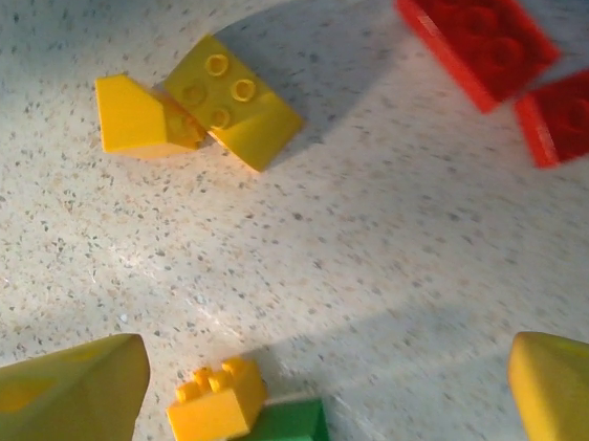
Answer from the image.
In the camera image, which side of the gripper is the green brick located at (288,431) on: left or right?
Answer: left
From the camera's perspective, does the hand sit right or left of the orange brick located at (217,402)?
Answer: right
Which vertical direction in the image should the gripper move in to avoid contact with the orange brick located at (217,402)?
Answer: up
